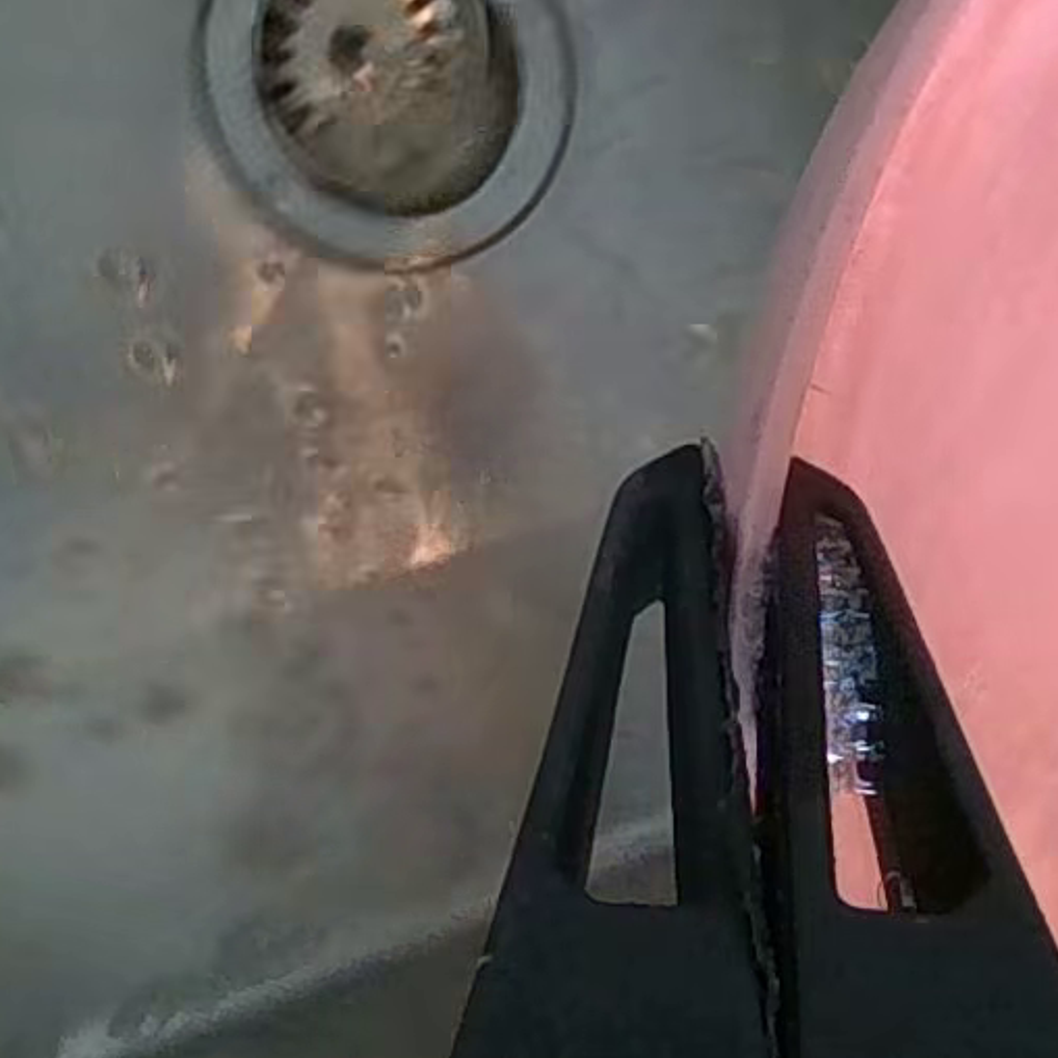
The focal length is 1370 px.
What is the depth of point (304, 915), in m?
0.43
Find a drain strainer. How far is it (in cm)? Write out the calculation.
Location: (385, 65)
Edges: (202, 70), (570, 70)
Span in the image = 570 - 202 = 368 px
Actual span ≈ 11.5 cm
Depth = focal length · actual span / span in the image = 1370 · 11.5 / 368 = 42.8 cm
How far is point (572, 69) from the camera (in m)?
0.44
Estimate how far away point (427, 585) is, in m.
0.44
